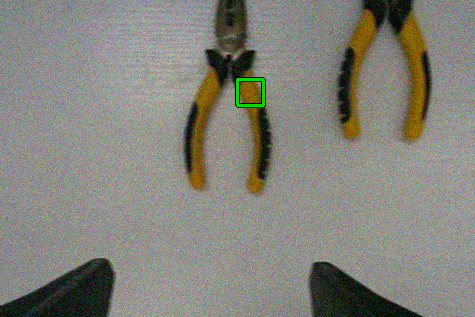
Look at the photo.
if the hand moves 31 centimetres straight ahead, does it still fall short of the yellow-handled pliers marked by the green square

no

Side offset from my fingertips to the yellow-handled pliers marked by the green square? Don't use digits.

right two centimetres

